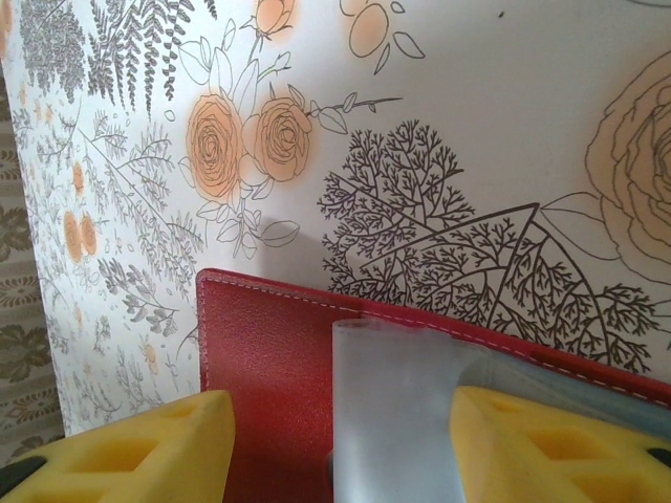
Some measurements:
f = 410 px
Say the depth of the spot at pixel (558, 92). Measure in millimeters. Tell me briefly.
Answer:
Estimated at 76 mm.
Distance, the spot at pixel (175, 319) to the spot at pixel (404, 477)? Measure in millimeters. Tell me briefly.
Answer:
Close to 142 mm.
Give me the direct distance from the spot at pixel (523, 202) to the spot at pixel (558, 92). Measure in millimeters. Tell me briefly.
Answer:
Looks like 21 mm.
Can you see whether the spot at pixel (175, 319) or the spot at pixel (642, 200) is farther from the camera? Tell me briefly.
Answer:
I'd go with the spot at pixel (175, 319).
What distance is the spot at pixel (404, 477) from the camera at? Measure in millimeters. Tell me briefly.
Answer:
105 mm, roughly.
Guess how far the spot at pixel (523, 202) is from the lens. Measure in millimeters. Tell me briefly.
Answer:
That's 83 mm.
Find the depth of the spot at pixel (445, 449). Measure in millimeters. Tell me briefly.
Answer:
Estimated at 100 mm.
